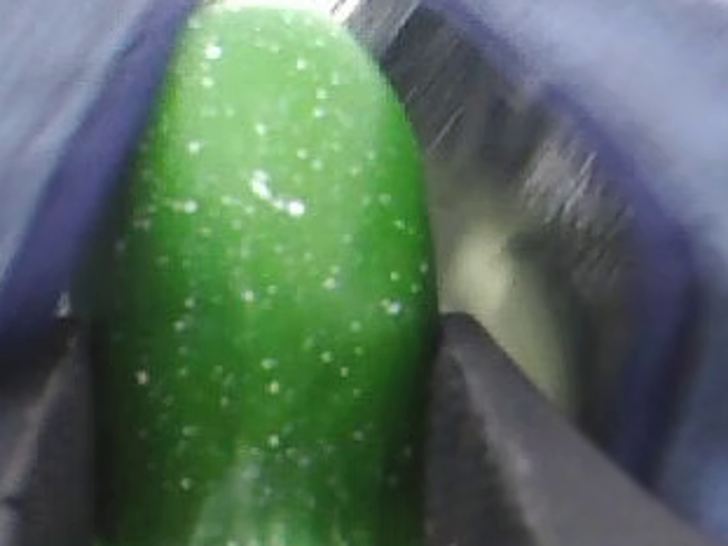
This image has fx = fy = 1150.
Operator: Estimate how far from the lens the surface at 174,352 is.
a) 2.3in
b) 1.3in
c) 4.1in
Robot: c
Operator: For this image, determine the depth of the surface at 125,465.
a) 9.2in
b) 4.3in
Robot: b
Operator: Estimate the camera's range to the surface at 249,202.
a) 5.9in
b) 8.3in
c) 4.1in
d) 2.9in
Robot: c
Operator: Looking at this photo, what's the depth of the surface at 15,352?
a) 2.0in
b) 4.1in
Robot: b
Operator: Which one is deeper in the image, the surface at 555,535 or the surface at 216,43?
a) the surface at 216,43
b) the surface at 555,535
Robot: a
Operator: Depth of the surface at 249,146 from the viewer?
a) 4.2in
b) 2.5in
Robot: a
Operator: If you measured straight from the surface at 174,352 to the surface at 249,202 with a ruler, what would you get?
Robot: 0.6in
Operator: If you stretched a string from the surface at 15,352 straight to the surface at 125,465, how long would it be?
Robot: 0.6in
